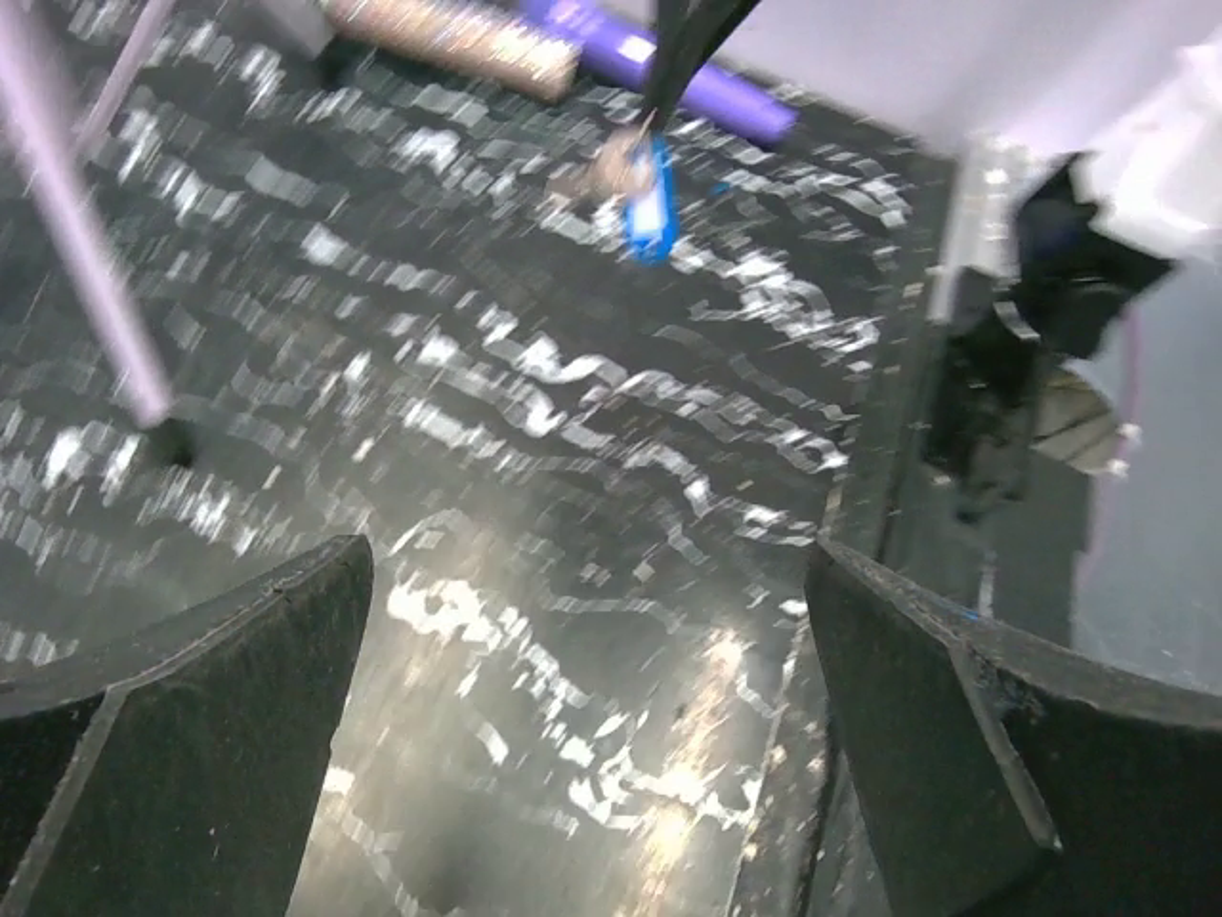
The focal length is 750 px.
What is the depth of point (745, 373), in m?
0.486
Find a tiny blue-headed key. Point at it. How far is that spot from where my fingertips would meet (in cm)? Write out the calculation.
Where the fingertips would meet: at (587, 556), depth ≈ 14.9 cm
Tiny blue-headed key: at (652, 214), depth ≈ 31.0 cm
Ahead = object depth − fingertip depth = 31.0 − 14.9 = 16.1 cm
Right of the fingertips ≈ 2.5 cm
Down from the fingertips ≈ -12.2 cm
Total distance = √(ahead² + right² + down²) = √(16.1² + 2.5² + (-12.2)²) = 20.4 cm
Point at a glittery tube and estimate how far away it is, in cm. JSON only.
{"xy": [472, 39], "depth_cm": 56.7}
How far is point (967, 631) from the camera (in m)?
0.095
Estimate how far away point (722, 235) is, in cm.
55.0
